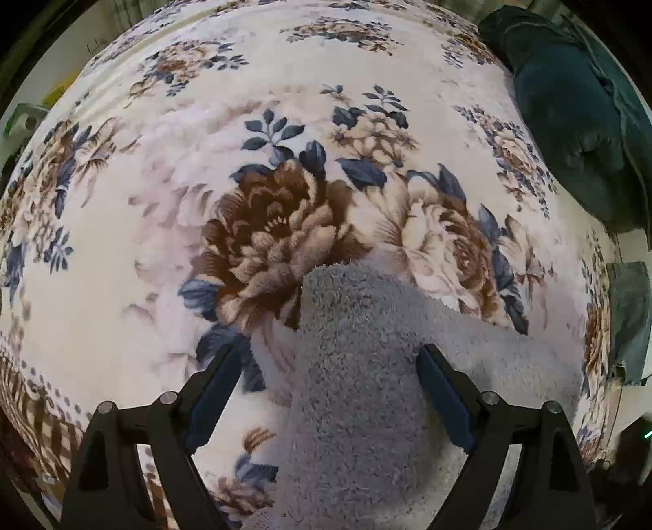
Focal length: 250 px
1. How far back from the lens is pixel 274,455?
166 mm.
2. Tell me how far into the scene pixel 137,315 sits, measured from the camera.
171 mm.
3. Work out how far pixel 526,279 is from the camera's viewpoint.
246 mm.
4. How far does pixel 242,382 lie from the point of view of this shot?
178 mm.
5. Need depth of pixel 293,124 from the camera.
239 mm.
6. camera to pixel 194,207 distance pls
201 mm.
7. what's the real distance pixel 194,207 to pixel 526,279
389 mm.
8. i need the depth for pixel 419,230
234 mm.
